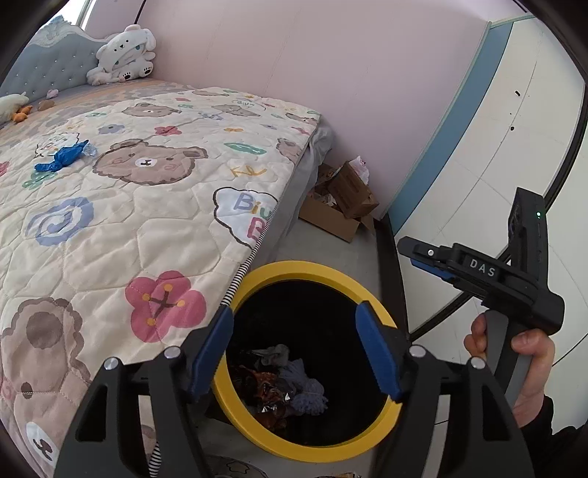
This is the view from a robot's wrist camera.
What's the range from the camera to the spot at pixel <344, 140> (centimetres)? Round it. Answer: The spot at pixel <344, 140> sits about 146 cm away.
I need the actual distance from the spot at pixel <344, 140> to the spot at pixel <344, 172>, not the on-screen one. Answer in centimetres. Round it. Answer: Roughly 32 cm in a straight line.
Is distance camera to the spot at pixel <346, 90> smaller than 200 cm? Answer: yes
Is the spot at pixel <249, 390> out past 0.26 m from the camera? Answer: yes
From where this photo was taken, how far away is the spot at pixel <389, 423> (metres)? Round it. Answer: The camera is 0.20 m from the spot at pixel <389, 423>.
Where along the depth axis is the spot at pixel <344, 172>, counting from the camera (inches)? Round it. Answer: Looks like 53 in.
